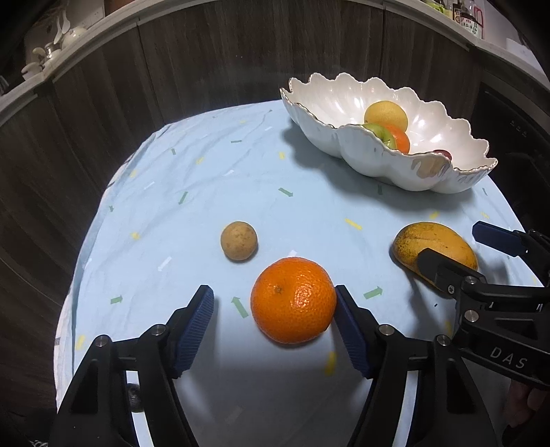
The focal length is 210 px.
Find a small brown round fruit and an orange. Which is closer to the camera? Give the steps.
Small brown round fruit: at (239, 240), depth ≈ 13.8 cm
Orange: at (294, 301), depth ≈ 9.6 cm
Comparison: 9.6 < 13.8
Closer: orange
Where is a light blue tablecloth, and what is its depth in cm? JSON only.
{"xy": [206, 178], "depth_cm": 20.8}
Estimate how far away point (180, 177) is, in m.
0.213
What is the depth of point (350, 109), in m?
0.282
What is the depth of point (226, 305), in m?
0.130
